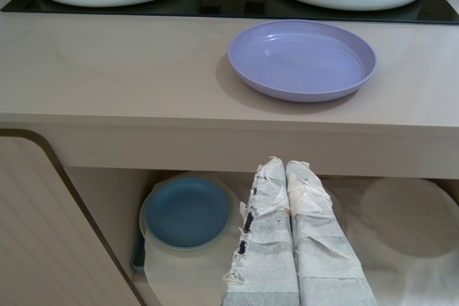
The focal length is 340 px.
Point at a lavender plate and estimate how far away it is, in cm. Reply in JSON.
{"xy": [305, 62], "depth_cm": 48.6}
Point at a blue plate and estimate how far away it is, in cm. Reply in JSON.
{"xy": [189, 203], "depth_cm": 84.4}
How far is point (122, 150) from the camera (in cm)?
45.4
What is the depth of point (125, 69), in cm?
47.4
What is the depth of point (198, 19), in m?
0.573
